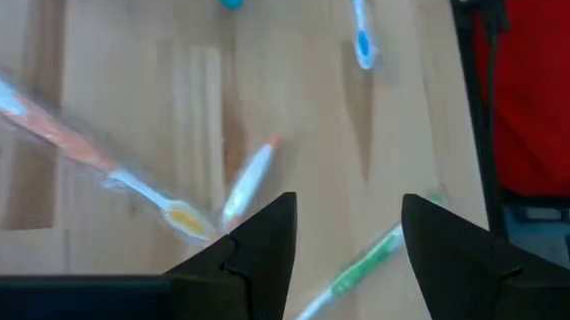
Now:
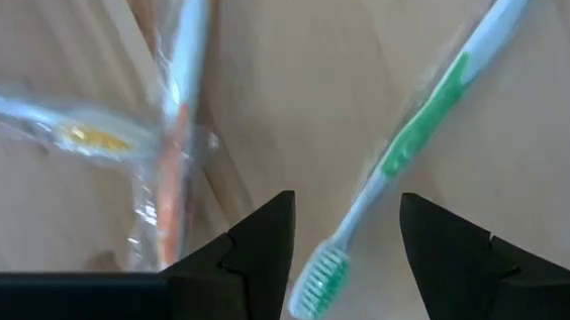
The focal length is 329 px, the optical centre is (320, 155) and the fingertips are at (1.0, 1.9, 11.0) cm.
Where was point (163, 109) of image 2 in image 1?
[222, 215]
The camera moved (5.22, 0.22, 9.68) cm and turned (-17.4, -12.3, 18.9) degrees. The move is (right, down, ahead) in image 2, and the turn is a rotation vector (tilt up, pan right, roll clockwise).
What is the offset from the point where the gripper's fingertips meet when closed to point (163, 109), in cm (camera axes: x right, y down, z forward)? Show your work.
Match in image 1: (222, 215)
Lens distortion: small
With the camera's turn undone = (222, 215) rotated by (17.4, 12.3, -18.9) degrees = (303, 131)
Disparity in x = 303 - 163 = 140 px
Pixels from centre = 303 - 320 = -17 px
Depth = (focal length * move right - pixels from centre * move ahead) / disparity = (329 * 5.22 - (-17) * 9.68) / 140 = (1717.38 - (-164.56)) / 140 = 1881.94 / 140 = 13.4 cm
Right of the camera = (x - centre x) * depth / focal length = (163 - 320) * 13.4 / 329 = -6.4 cm
Down from the camera = (y - centre y) * depth / focal length = (109 - 155) * 13.4 / 329 = -1.9 cm
Offset = (right, down, depth) - fingertips = (-6.4, -1.9, 13.4) - (1.0, 1.9, 11.0) = (-7.4, -3.8, 2.4) cm
Is that point where the fingertips would close? no
